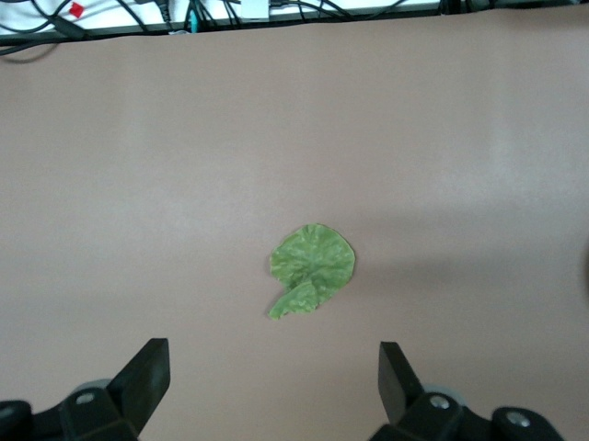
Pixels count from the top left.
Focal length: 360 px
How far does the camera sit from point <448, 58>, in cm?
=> 49.4 cm
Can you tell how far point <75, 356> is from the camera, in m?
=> 0.508 m
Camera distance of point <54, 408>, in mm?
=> 108 mm
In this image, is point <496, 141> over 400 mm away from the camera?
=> Yes
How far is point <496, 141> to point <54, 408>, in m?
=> 0.550 m
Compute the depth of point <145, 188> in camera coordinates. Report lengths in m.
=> 0.502 m
